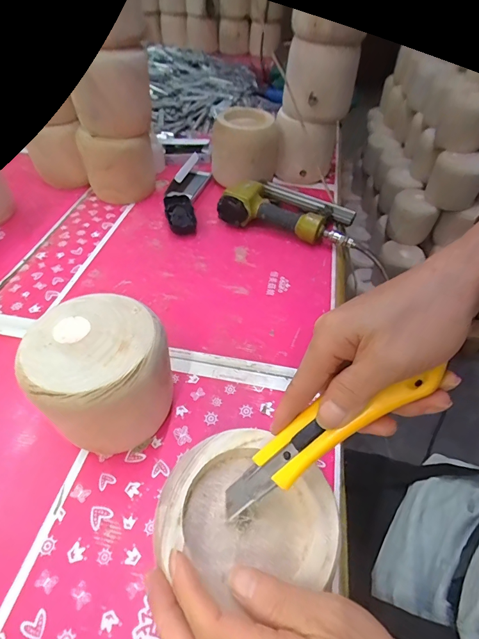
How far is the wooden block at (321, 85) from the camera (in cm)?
66.2
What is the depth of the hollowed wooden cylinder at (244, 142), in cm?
74.4
